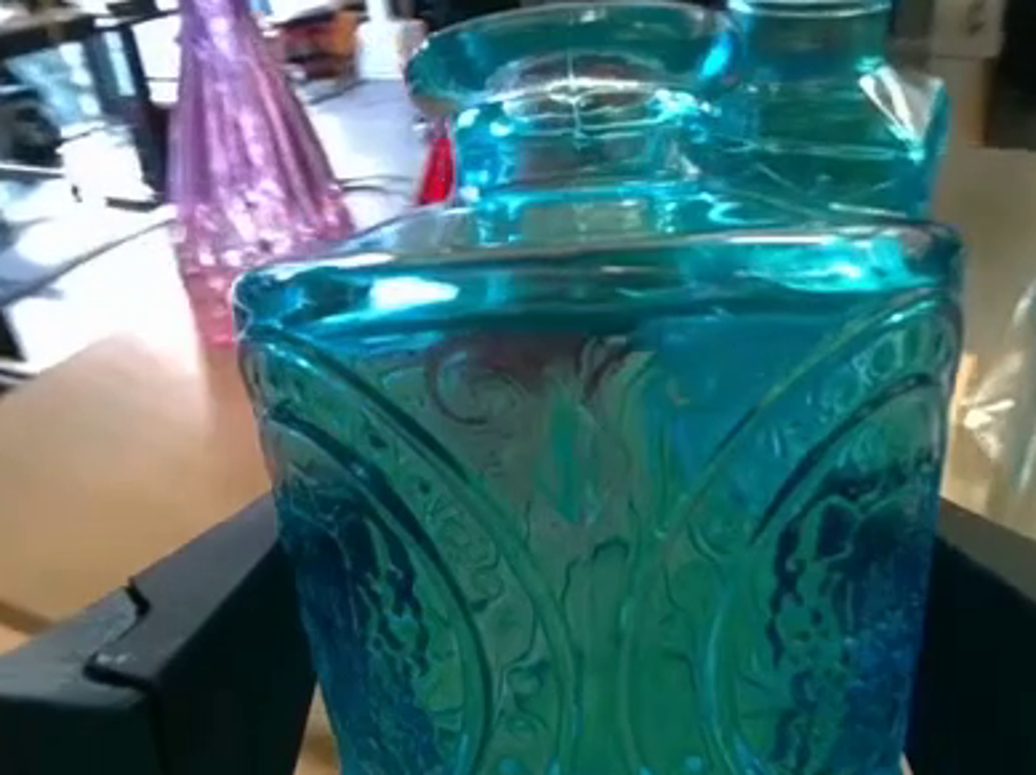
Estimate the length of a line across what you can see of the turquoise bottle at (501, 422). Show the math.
Physical size ≈ 5.6 cm
Endpoints: (262, 422), (944, 422)
Apparent size = 944 - 262 = 682 px
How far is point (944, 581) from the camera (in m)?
0.08
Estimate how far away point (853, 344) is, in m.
0.06
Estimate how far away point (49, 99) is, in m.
3.66
